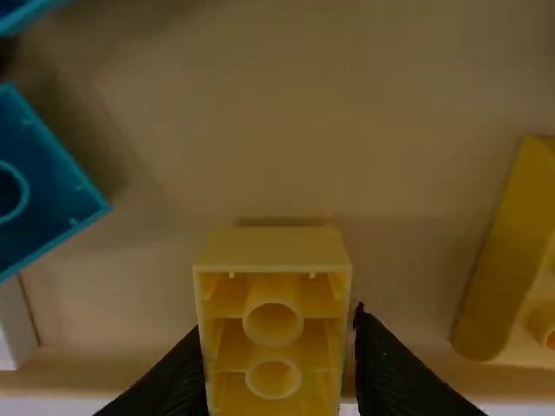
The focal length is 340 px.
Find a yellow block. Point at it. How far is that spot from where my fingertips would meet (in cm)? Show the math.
Where the fingertips would meet: pixel (286, 334), depth ~ 9.5 cm
Yellow block: pixel (272, 300), depth ~ 7.0 cm
Forward = object depth - fingertip depth = 7.0 - 9.5 = -2.5 cm
Right of the fingertips ~ -0.3 cm
Down from the fingertips ~ -1.6 cm
Straight-line distance = sqrt(forward**2 + right**2 + down**2) = sqrt((-2.5)**2 + (-0.3)**2 + (-1.6)**2) = 3.0 cm
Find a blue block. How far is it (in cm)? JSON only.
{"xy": [42, 186], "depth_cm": 7.2}
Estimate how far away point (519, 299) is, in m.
0.08
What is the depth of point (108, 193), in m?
0.09
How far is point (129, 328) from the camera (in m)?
0.10
